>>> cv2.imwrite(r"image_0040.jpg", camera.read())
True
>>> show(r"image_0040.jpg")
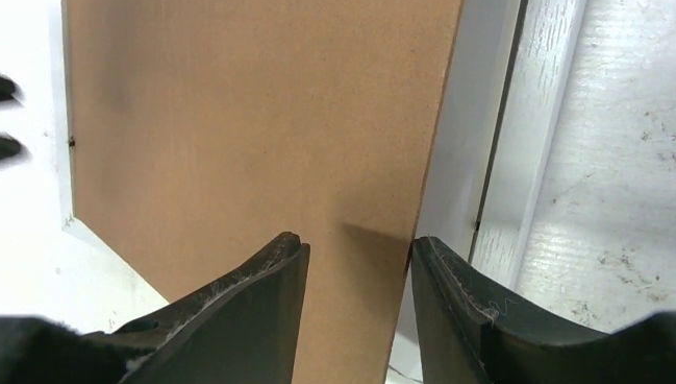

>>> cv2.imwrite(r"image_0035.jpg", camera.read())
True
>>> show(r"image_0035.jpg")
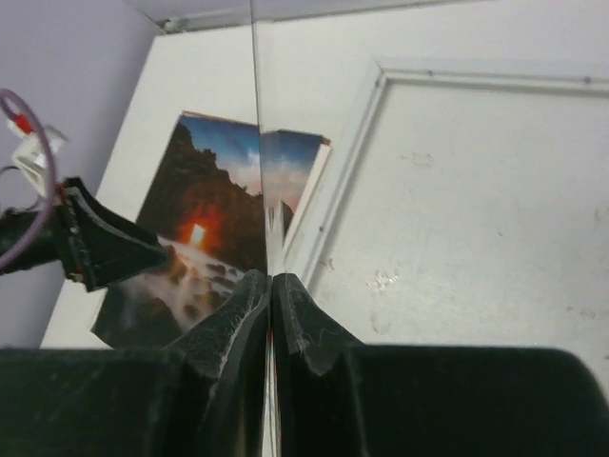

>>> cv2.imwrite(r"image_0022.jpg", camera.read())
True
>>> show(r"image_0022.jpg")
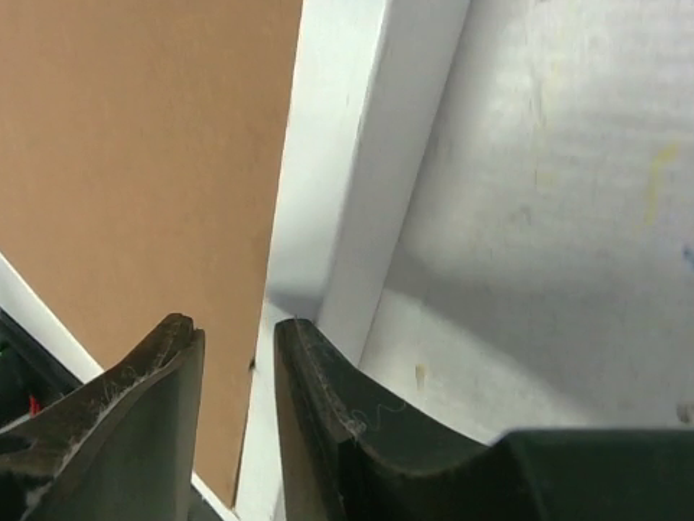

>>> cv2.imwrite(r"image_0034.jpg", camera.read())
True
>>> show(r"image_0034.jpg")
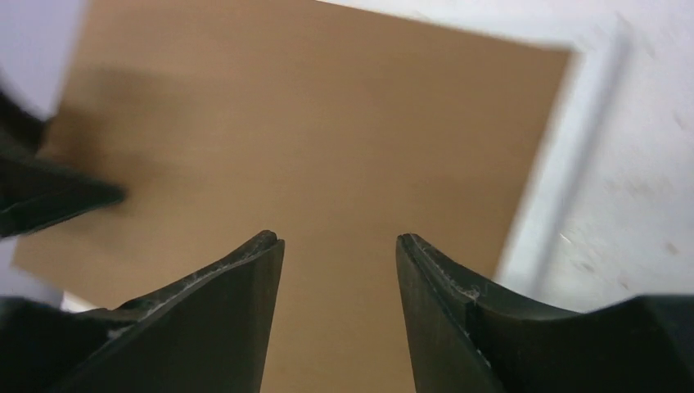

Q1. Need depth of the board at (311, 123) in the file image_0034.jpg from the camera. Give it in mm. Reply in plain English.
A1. 276 millimeters, roughly.

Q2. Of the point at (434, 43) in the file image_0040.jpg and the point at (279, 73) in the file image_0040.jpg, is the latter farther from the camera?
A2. yes

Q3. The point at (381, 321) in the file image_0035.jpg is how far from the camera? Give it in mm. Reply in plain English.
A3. 450 millimeters, roughly.

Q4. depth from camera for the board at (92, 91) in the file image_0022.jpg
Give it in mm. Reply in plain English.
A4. I'd estimate 178 millimeters.

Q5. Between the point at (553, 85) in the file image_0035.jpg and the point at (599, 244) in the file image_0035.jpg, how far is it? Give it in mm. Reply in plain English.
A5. About 167 millimeters.

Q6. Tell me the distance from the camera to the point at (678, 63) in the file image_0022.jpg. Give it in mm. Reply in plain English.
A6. 100 millimeters, roughly.

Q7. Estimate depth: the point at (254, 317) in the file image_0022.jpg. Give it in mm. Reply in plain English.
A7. Its depth is about 170 millimeters.

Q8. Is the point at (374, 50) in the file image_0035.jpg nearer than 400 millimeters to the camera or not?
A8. no

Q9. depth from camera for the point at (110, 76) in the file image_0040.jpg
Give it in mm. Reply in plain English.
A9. I'd say 308 millimeters.

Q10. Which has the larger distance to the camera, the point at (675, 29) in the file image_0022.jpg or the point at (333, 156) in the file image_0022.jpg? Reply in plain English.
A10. Probably the point at (333, 156) in the file image_0022.jpg.

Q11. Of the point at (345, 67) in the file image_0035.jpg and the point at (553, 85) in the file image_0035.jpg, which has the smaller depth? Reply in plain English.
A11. Looks like the point at (553, 85) in the file image_0035.jpg.

